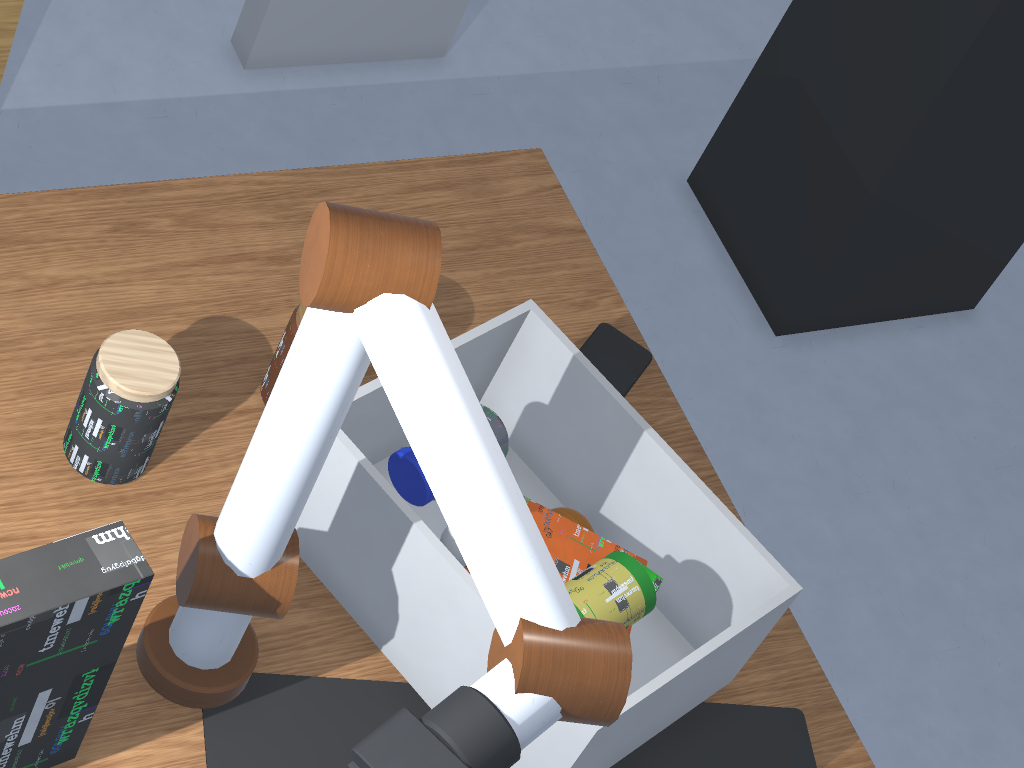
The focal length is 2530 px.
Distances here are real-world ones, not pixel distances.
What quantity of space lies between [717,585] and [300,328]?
0.658 metres

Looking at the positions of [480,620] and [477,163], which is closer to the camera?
[480,620]

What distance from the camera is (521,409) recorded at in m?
2.600

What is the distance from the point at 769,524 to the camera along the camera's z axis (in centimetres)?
390.1

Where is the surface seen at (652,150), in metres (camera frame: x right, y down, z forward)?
(0.242, -0.402, 4.351)

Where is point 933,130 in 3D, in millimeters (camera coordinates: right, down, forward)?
(638, -384, 3829)

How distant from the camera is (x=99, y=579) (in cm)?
200.2

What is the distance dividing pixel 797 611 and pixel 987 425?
60.8 cm

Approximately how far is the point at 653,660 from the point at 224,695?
462mm

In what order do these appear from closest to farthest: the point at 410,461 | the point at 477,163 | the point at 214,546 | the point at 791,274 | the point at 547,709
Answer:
the point at 547,709 → the point at 214,546 → the point at 410,461 → the point at 477,163 → the point at 791,274

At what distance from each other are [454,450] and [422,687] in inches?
20.50

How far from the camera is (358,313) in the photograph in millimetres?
1940

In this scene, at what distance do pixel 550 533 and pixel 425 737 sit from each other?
22.39 inches

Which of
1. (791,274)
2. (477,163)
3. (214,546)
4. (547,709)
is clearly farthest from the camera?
(791,274)

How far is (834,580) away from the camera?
3.876 meters

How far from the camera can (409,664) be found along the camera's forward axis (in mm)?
2396

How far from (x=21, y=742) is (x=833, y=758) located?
2.753 feet

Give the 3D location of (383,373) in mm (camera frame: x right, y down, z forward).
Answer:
(-99, -8, 1945)

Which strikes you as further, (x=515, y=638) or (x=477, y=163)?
(x=477, y=163)

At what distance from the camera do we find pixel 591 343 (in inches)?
108.95

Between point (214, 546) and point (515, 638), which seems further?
point (214, 546)

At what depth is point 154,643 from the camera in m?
2.294

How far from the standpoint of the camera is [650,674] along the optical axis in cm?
251.3
